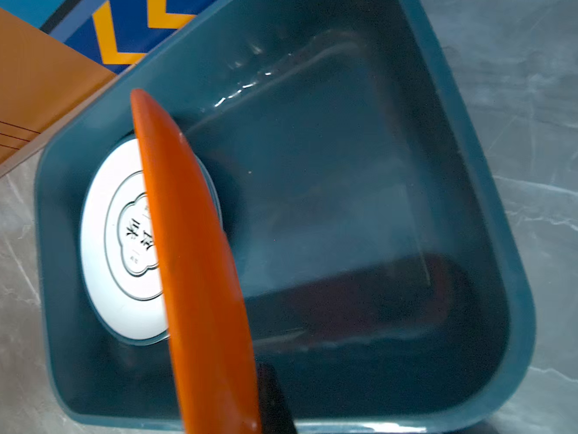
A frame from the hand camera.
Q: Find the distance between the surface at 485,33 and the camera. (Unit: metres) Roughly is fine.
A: 0.20 metres.
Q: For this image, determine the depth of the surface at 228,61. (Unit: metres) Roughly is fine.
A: 0.23 metres.
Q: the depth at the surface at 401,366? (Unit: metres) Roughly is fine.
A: 0.19 metres.
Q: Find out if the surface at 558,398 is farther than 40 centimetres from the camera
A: No.
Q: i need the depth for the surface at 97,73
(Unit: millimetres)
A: 352 millimetres.
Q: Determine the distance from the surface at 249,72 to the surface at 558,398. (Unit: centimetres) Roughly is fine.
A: 27 centimetres.
